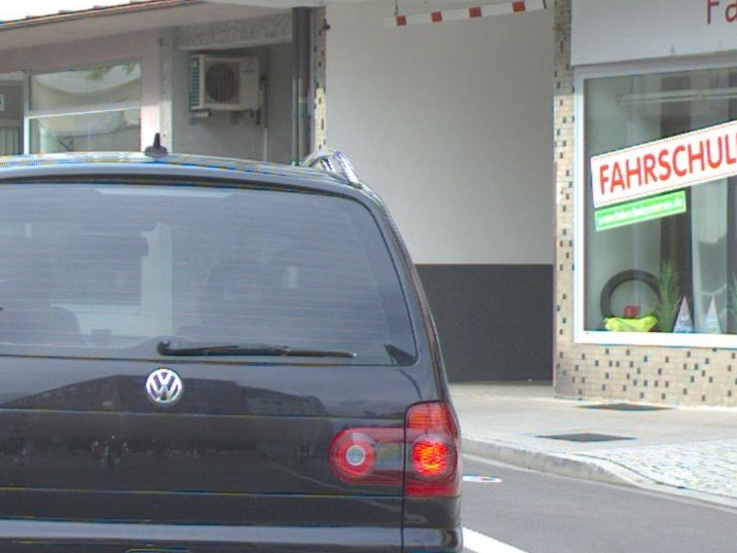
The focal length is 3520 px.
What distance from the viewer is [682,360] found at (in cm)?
3024

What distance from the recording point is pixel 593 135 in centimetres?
3134

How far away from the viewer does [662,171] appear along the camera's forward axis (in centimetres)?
3050

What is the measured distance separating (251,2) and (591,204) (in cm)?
735

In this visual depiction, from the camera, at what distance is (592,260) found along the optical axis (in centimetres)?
3146

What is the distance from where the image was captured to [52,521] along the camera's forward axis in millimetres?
8689

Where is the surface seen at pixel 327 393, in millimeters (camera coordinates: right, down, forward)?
(-102, 290, 8779)

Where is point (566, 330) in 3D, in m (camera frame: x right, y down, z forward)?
(2.05, 0.55, 36.44)

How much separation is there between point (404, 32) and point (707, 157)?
20.5 ft

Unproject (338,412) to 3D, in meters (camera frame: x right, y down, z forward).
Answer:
(-0.07, 0.34, 8.82)

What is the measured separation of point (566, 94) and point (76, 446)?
28125mm

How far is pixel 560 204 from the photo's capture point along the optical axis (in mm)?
36423

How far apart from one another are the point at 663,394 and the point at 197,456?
21.3 meters

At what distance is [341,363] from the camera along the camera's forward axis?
8893 millimetres

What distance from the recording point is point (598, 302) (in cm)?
3128

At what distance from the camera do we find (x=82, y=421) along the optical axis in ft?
28.9
